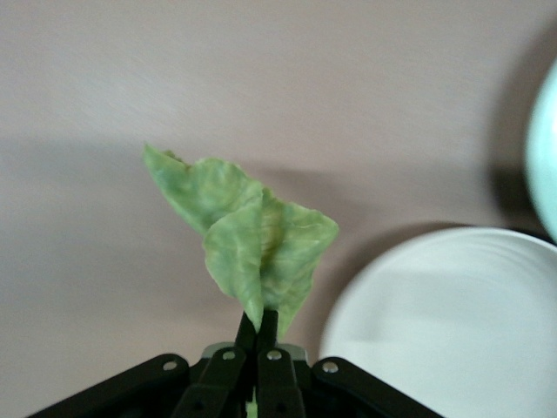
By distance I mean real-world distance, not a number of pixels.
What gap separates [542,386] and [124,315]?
32.4 cm

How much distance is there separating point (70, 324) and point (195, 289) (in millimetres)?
115

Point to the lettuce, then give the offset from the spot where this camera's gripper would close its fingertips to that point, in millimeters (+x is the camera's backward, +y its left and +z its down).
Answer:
(252, 240), offset (25, 1, -51)

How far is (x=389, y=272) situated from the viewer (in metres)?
0.234

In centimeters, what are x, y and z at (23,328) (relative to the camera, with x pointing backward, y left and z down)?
(-28.5, 22.0, 9.9)

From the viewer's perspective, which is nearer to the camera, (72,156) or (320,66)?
(320,66)

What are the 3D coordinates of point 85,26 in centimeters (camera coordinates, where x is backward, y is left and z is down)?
(-23.0, 13.4, -12.8)

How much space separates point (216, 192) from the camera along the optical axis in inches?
5.81

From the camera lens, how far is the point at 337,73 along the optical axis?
22.4 cm

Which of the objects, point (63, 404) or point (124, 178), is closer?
point (63, 404)

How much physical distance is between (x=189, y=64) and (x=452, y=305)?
25.1cm

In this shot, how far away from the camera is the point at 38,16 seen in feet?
0.758

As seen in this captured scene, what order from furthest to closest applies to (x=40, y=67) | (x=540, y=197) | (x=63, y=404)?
(x=40, y=67)
(x=540, y=197)
(x=63, y=404)

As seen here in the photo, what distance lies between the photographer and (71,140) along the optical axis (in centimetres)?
24.7

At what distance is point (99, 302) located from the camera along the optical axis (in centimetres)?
27.4

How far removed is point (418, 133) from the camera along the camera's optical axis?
0.228 meters

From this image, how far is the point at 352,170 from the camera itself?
23.6 centimetres

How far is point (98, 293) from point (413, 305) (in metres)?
0.246
